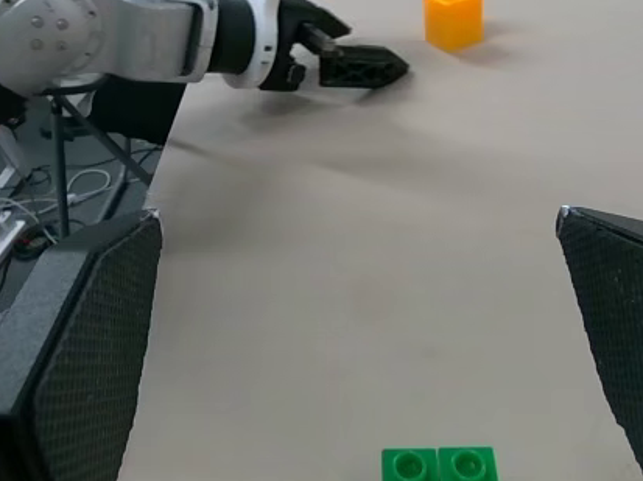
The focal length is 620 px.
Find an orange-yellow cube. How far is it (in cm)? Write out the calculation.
Position in the image: (453, 5)
Edge pixels: (425, 14), (481, 14)
Size in the image = 481 - 425 = 56 px
Real size ≈ 4.4 cm
Distance = focal length × real size / size in the image = 620 × 4.4 / 56 = 48.7 cm
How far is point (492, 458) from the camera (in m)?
0.195
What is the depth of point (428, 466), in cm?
19.8
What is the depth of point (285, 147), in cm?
41.7
